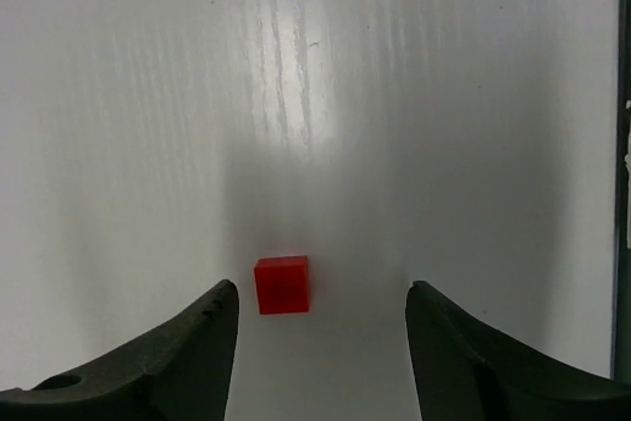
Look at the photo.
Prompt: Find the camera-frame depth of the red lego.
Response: 6.0 inches

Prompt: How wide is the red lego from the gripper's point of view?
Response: 0.7 inches

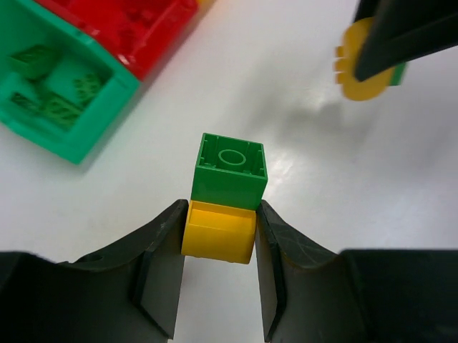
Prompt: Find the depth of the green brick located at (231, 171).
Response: 4.8 inches

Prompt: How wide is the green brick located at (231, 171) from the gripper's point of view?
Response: 1.3 inches

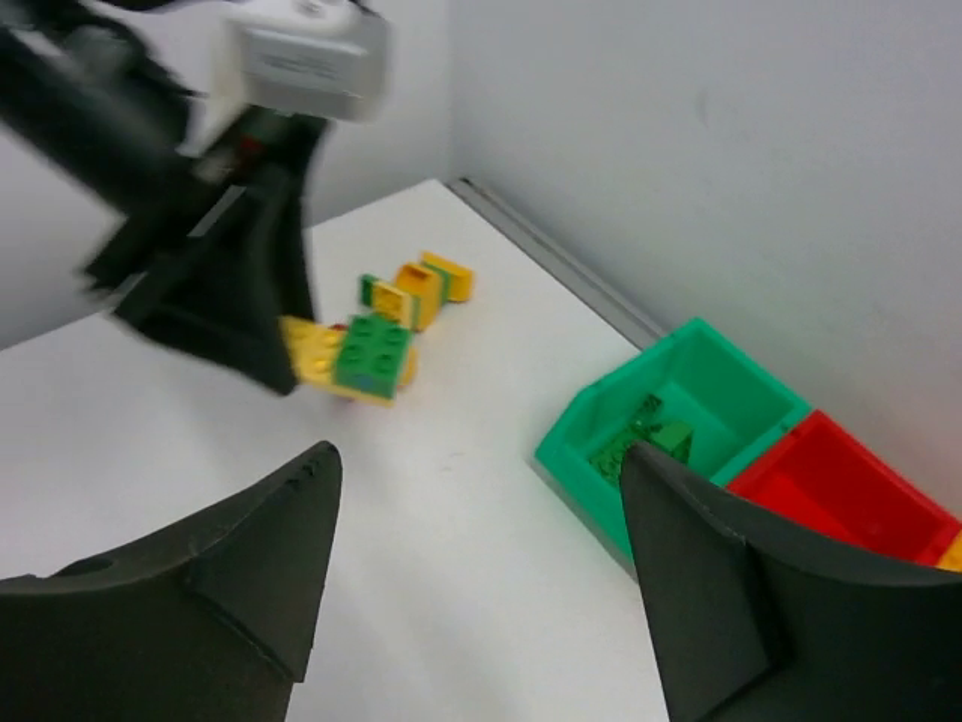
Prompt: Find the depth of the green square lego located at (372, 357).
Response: 11.3 inches

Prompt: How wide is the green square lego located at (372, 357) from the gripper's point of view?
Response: 1.2 inches

